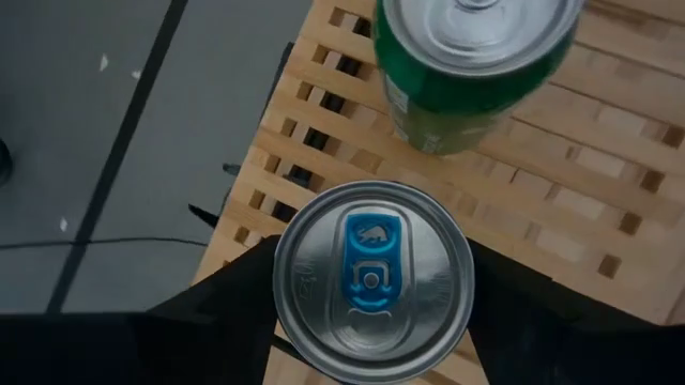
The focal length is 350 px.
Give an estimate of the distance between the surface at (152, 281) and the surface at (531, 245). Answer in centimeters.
148.9 centimeters
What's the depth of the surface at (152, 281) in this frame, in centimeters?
136.7 centimeters
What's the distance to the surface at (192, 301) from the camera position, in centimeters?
6.3 centimeters
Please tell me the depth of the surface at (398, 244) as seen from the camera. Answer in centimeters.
8.5 centimeters
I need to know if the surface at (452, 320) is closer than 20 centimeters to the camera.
yes
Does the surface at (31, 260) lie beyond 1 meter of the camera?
yes
